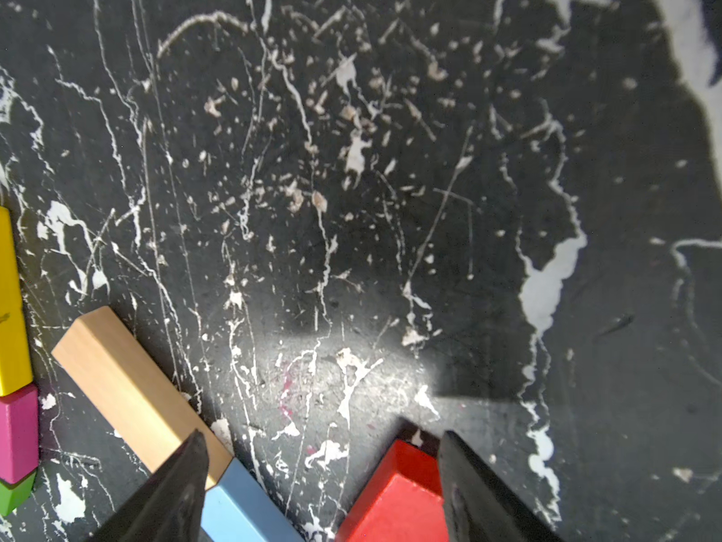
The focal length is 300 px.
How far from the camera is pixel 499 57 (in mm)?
85

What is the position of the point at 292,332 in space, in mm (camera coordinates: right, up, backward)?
(-28, -22, -116)

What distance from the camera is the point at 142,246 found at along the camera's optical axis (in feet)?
0.380

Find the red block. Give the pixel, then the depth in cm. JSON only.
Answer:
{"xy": [396, 497], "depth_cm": 11.0}

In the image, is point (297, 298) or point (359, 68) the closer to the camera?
point (359, 68)

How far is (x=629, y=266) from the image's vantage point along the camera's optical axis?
0.094 m

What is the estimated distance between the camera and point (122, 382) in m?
0.118

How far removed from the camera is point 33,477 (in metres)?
0.169

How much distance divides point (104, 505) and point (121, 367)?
0.392ft

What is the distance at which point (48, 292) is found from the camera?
0.130m

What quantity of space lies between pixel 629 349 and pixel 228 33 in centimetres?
15.1

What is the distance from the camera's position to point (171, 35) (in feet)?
0.308

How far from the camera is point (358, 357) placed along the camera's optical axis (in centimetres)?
11.4

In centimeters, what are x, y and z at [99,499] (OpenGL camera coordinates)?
(-16.0, -13.0, -16.5)

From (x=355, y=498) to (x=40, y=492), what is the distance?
218mm

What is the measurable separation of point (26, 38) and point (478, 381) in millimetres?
203

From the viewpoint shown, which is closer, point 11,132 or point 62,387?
point 11,132
